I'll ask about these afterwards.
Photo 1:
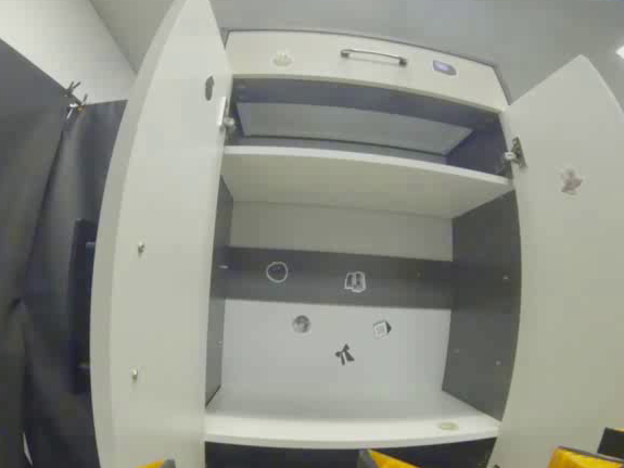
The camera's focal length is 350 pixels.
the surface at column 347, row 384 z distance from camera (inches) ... 25.0
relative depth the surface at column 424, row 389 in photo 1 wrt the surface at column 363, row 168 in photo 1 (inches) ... 4.8
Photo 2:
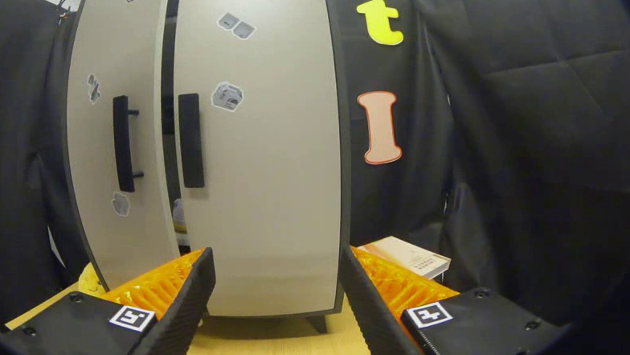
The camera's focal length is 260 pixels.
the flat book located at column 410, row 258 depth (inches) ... 25.9
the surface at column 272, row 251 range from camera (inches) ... 15.0
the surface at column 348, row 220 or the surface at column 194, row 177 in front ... surface at column 194, row 177
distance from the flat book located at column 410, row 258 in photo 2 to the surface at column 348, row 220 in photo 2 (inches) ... 15.1
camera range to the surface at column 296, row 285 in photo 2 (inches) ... 16.0
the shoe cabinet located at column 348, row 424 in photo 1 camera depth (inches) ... 17.6
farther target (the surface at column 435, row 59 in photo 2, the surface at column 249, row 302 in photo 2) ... surface at column 435, row 59 in photo 2
